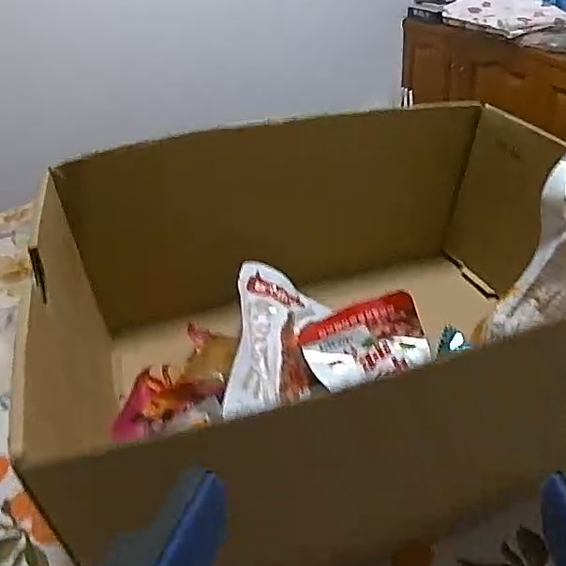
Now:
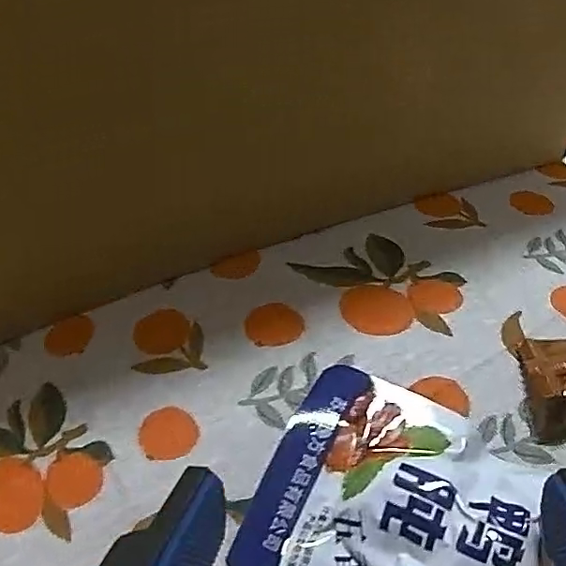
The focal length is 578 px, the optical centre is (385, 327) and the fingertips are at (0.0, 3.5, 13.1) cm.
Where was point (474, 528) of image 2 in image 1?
out of view
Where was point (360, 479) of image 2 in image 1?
out of view
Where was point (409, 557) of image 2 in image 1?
out of view
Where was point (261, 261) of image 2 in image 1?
[434, 557]
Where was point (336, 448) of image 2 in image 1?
out of view
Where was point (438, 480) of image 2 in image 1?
out of view
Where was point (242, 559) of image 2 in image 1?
out of view
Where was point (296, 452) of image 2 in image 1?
out of view
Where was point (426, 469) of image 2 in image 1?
out of view
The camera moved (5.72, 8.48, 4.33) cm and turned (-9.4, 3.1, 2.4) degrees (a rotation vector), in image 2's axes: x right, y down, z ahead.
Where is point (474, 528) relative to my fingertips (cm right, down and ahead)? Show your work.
Same point in image 1: out of view, so can't triangulate
Depth ≈ 12.5 cm
Right of the camera ≈ 2.0 cm
Down from the camera ≈ 4.6 cm
Offset = (right, down, depth) − fingertips = (2.0, 4.6, 12.5) − (0.0, 3.5, 13.1) = (2.0, 1.1, -0.6) cm
Is that point where the fingertips would close? maybe
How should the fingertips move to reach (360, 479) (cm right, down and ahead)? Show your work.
Same point in image 1: out of view, so can't triangulate
Depth ≈ 13.3 cm
Right of the camera = (x − centre x) × depth ÷ focal length = (360 − 385) × 13.3 ÷ 578 = -0.6 cm
Down from the camera = (y − centre y) × depth ÷ focal length = (479 − 327) × 13.3 ÷ 578 = 3.5 cm
Offset = (right, down, depth) − fingertips = (-0.6, 3.5, 13.3) − (0.0, 3.5, 13.1) = (-0.6, 0.0, 0.2) cm
Is that point where the fingertips would close? yes
